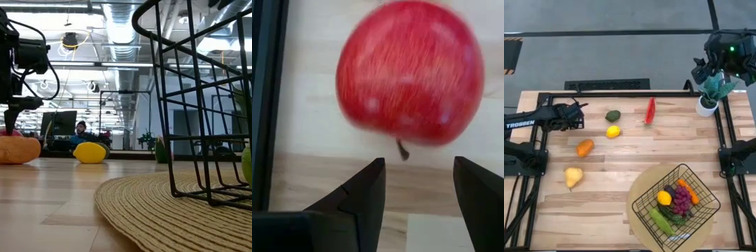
tool tip to the red apple at (410, 73): 4.4 centimeters
